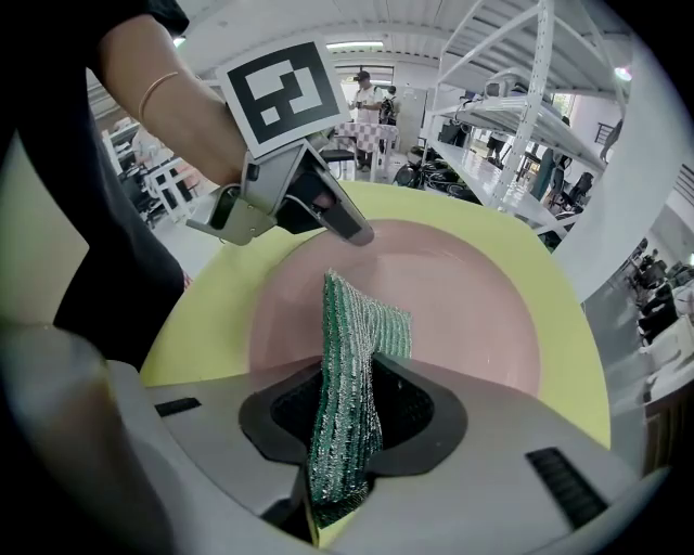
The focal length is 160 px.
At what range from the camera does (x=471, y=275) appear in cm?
17.1

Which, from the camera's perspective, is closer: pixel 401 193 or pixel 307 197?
pixel 307 197

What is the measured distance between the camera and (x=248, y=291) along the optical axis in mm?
167

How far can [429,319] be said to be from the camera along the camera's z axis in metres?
0.143

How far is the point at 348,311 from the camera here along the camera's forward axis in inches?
4.01

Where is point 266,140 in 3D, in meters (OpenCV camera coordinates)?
(-0.050, -0.077, 0.070)

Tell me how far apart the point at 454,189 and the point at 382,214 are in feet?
5.828

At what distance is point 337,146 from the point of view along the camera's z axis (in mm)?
1686

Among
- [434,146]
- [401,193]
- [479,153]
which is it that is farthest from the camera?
[479,153]

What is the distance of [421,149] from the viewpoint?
2137mm

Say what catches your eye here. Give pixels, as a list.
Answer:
- green scrubber (357, 324)

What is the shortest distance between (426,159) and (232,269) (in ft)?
8.487

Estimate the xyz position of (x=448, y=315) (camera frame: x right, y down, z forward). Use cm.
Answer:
(9.0, 3.8, 14.3)

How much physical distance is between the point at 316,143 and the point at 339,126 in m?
2.227

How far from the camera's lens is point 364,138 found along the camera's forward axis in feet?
5.088

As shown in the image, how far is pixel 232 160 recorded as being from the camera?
0.287 ft

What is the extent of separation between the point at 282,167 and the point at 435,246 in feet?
0.600
